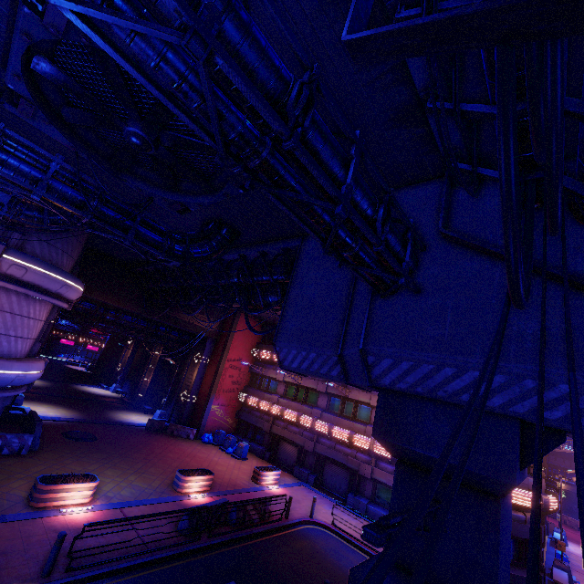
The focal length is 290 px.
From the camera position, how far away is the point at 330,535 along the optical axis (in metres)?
16.0

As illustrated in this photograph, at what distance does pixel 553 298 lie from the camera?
5035mm

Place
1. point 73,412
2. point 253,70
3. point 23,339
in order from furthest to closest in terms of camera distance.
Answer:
1. point 73,412
2. point 23,339
3. point 253,70

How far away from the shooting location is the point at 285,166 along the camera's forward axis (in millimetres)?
4000

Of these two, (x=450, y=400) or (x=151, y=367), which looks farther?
(x=151, y=367)

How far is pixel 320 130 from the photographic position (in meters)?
4.00

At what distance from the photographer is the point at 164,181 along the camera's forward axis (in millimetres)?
9445

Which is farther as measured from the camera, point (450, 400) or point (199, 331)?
point (199, 331)

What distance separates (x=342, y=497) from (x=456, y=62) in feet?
82.2

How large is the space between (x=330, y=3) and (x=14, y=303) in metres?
17.2

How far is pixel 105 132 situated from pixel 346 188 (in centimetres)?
767

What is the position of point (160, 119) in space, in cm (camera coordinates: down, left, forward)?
(-386, 294, 652)

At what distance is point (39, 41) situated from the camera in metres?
5.70

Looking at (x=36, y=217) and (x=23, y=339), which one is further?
(x=23, y=339)

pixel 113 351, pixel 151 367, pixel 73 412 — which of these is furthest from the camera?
pixel 113 351

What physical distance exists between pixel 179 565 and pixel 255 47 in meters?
15.1

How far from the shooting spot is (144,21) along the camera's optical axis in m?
2.47

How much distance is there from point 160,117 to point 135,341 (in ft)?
135

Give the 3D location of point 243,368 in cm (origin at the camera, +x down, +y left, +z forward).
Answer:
(806, 517, 3091)

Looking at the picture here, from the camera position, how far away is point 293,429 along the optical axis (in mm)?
25719

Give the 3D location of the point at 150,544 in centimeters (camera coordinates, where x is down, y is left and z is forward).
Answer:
(952, 536, 1102)

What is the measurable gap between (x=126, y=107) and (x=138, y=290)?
20903 mm

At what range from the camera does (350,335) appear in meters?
8.23
